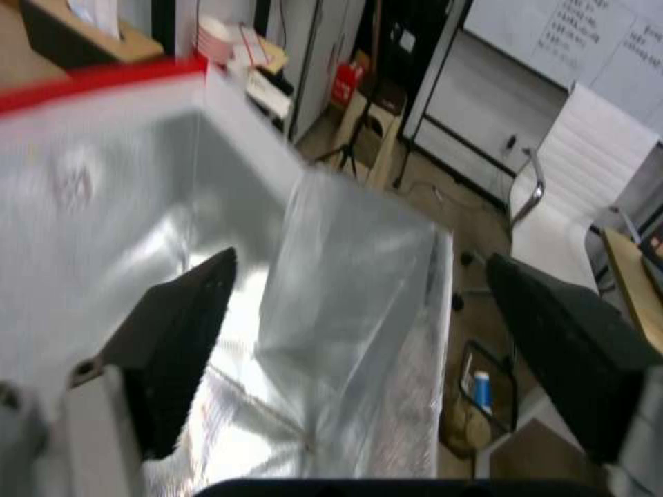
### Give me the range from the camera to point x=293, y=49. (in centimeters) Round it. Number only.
159

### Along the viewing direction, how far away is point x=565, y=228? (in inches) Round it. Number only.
70

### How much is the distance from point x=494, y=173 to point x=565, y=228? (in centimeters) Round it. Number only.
87

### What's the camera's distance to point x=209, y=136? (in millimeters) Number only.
261

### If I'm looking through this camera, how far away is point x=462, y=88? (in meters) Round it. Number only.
2.43

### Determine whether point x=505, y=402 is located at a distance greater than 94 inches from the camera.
no

